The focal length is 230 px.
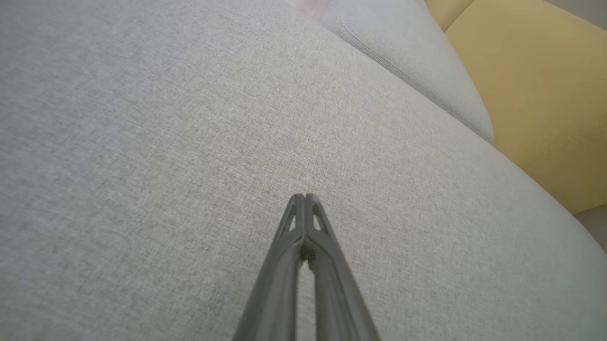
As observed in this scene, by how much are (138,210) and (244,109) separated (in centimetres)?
9.3

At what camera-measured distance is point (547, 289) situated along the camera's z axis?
0.224 metres

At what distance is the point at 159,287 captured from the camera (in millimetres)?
100

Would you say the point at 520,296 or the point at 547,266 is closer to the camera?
the point at 520,296

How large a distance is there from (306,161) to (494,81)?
95.8 cm

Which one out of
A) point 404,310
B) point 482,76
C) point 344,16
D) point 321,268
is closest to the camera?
point 321,268

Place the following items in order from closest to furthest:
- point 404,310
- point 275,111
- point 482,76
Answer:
point 404,310 < point 275,111 < point 482,76

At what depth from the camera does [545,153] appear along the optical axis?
0.550 m

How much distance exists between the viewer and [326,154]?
0.176 meters

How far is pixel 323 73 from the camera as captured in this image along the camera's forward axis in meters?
0.238

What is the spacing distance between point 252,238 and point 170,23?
0.614ft

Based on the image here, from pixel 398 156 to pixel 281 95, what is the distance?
0.393ft

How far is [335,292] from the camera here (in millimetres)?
61

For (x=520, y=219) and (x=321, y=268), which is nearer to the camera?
(x=321, y=268)

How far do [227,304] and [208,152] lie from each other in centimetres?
8.3

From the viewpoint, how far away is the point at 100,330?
0.087 m

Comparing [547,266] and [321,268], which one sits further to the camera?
[547,266]

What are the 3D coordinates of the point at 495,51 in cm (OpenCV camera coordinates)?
(72.6, -49.0, 84.1)

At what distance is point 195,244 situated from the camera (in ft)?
0.370

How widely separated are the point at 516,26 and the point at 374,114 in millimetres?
1029

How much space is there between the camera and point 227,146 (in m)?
0.144

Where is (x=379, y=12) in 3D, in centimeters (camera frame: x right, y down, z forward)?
(20.5, -45.3, 60.9)

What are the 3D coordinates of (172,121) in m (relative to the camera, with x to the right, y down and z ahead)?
(-0.078, -0.035, 0.137)
